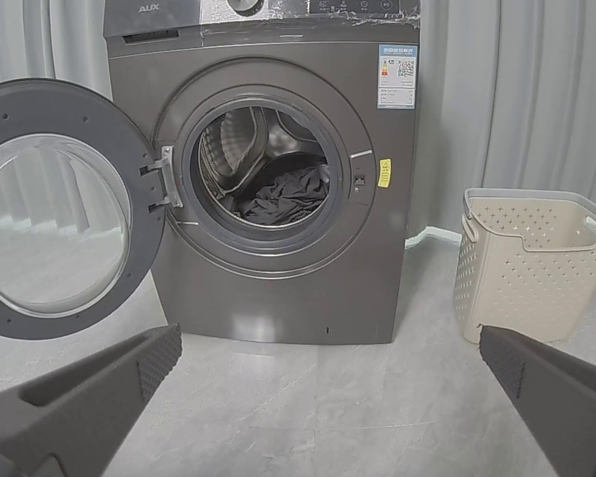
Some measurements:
Where along the depth axis is pixel (319, 184), counting from the camera? Answer in a sentence.
=> Seen from the camera, pixel (319, 184) lies at a depth of 783 mm.
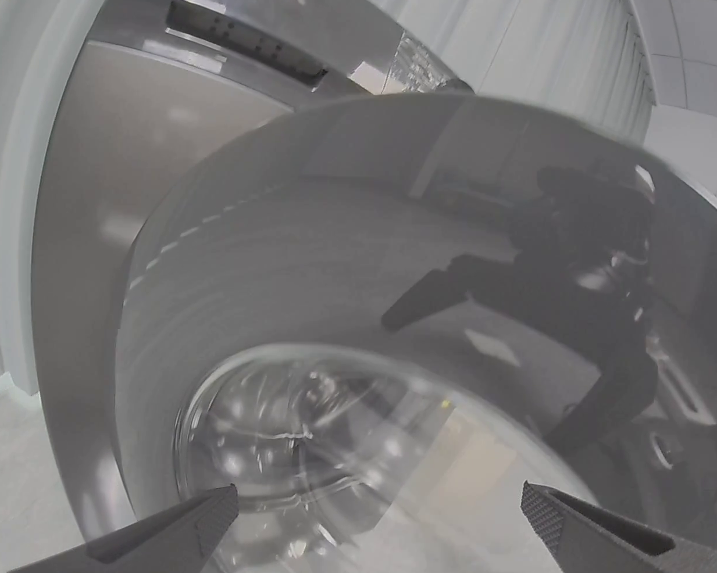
Where along the depth axis is pixel (233, 113), counting from the camera? Answer in a sentence.
=> Seen from the camera, pixel (233, 113) lies at a depth of 197 mm.
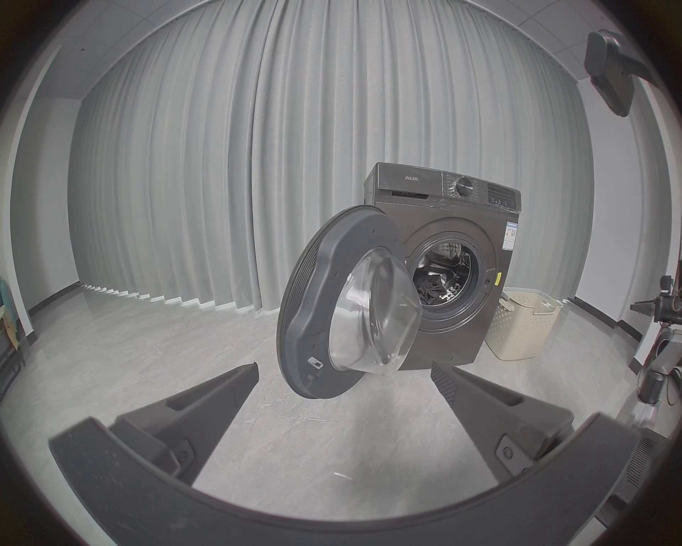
Where along the depth axis is pixel (218, 352), counting from the camera? Answer in a sentence.
=> Seen from the camera, pixel (218, 352) lies at a depth of 829 mm.
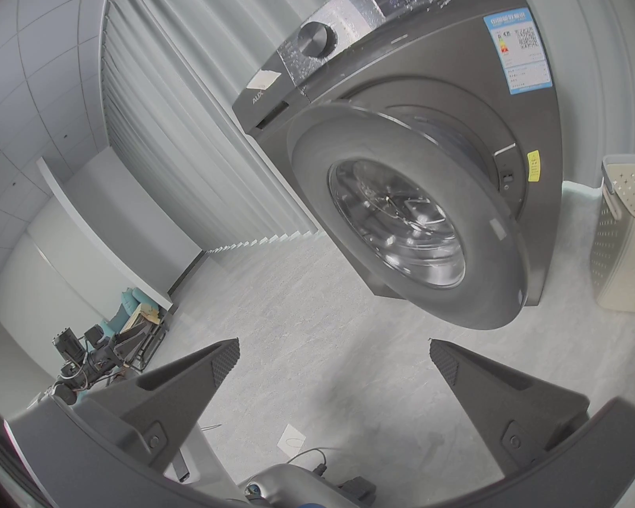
Where along the depth axis is pixel (499, 342), counting from the camera? Answer in a sentence.
=> Seen from the camera, pixel (499, 342) lies at a depth of 438 mm.
